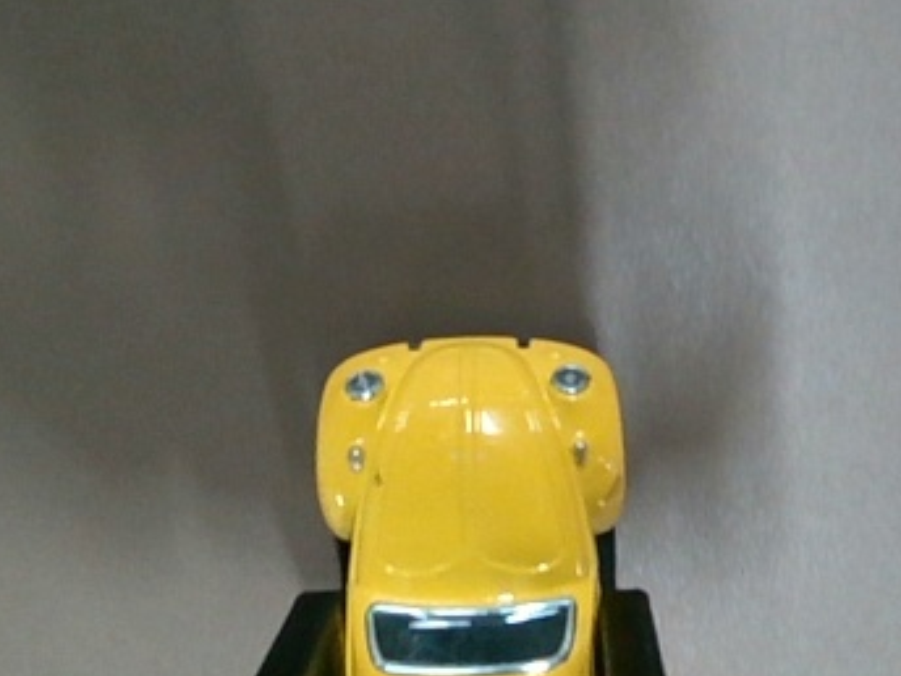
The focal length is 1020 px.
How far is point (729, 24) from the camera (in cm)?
15.9
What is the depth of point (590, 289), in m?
0.167
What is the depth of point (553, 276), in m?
0.167
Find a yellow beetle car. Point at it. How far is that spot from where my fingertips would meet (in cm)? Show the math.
Where the fingertips would meet: at (474, 637), depth ≈ 16.4 cm
Yellow beetle car: at (472, 480), depth ≈ 13.4 cm
Ahead = object depth − fingertip depth = 13.4 − 16.4 = -3.0 cm
Right of the fingertips ≈ 0.2 cm
Down from the fingertips ≈ -3.2 cm
Total distance = √(ahead² + right² + down²) = √((-3.0)² + 0.2² + (-3.2)²) = 4.4 cm
